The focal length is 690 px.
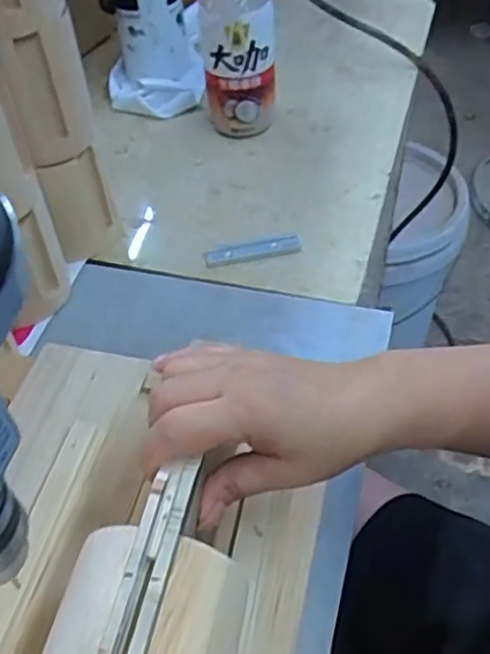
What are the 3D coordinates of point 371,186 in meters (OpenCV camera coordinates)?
(0.114, -0.127, 0.619)

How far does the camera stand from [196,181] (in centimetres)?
63.4

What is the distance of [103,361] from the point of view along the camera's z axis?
465 millimetres

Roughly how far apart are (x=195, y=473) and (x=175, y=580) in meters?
0.047

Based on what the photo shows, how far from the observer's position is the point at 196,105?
2.315 feet

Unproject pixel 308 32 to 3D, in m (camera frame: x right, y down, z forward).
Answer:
(0.071, -0.329, 0.759)

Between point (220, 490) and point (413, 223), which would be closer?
point (220, 490)

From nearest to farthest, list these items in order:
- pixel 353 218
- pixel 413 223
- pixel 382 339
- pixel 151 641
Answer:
pixel 151 641, pixel 382 339, pixel 353 218, pixel 413 223

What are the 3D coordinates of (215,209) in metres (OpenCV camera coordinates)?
(-0.027, -0.105, 0.609)

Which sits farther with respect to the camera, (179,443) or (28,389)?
(28,389)

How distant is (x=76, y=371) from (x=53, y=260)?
4.14 inches

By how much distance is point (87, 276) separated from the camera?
570 mm

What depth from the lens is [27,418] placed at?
1.434 ft

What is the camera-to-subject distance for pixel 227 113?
654 millimetres

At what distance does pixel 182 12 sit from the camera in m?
0.711

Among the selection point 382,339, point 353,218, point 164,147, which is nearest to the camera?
point 382,339

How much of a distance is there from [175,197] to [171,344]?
16.8 cm

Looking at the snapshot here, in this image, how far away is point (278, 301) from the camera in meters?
0.539

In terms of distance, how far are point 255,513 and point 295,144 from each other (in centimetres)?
42.2

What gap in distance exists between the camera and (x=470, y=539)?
1.657 ft

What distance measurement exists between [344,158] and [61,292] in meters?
0.298

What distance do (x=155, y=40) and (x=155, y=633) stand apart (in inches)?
23.94

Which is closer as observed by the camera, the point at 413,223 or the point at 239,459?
the point at 239,459
